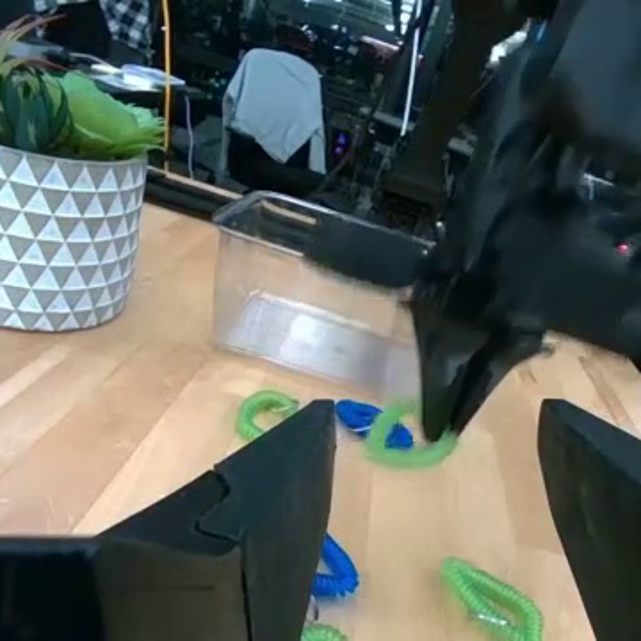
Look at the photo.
fingertip offset to the potted plant (mm; positive means left and down and forward) ... (+230, -42, +280)
gripper advance to level with the white patterned pot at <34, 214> (mm) ... 271
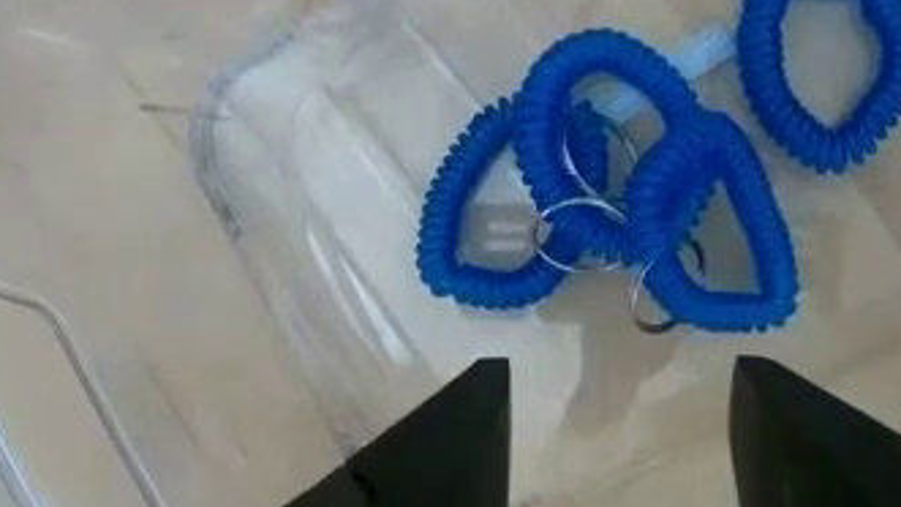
gripper advance to level with the blue spring keychain at <621, 235> (mm) ... 102
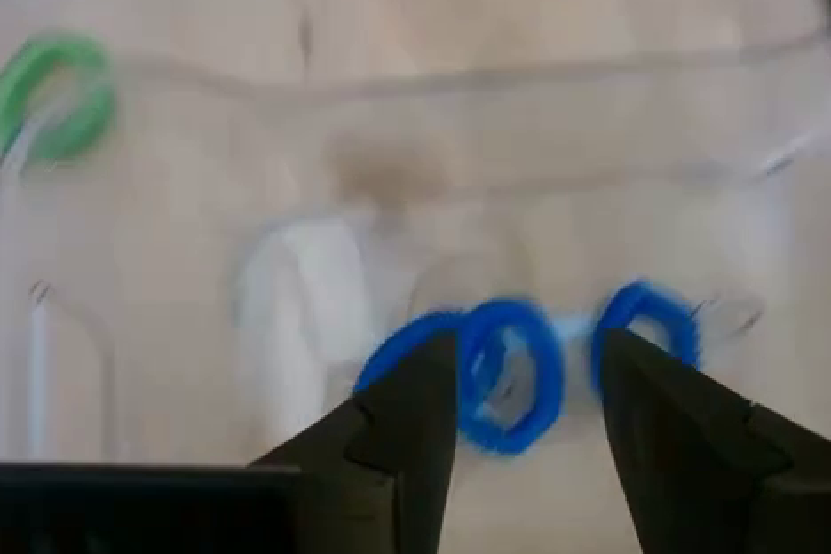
gripper advance to level with the green keychain (mm) ... 156
